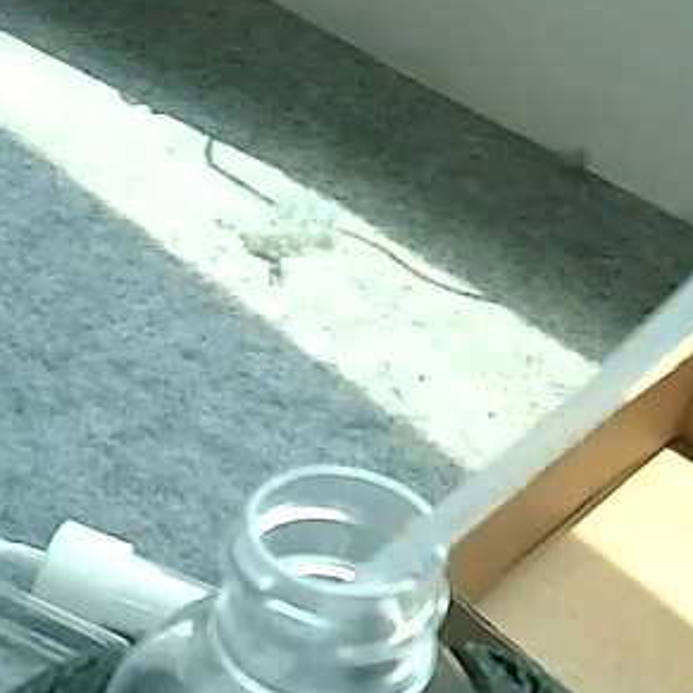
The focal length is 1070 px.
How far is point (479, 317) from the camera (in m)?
0.380
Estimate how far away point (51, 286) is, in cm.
34.8
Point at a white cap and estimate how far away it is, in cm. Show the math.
Location: (94, 575)
Edges: (104, 624), (135, 552)
Span in pixels = √((135 − 104)² + (624 − 552)²) = 78 px
Physical span ≈ 1.8 cm
Depth = focal length × physical span ÷ span in pixels = 1070 × 1.8 ÷ 78 = 24.7 cm
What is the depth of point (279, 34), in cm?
52.7
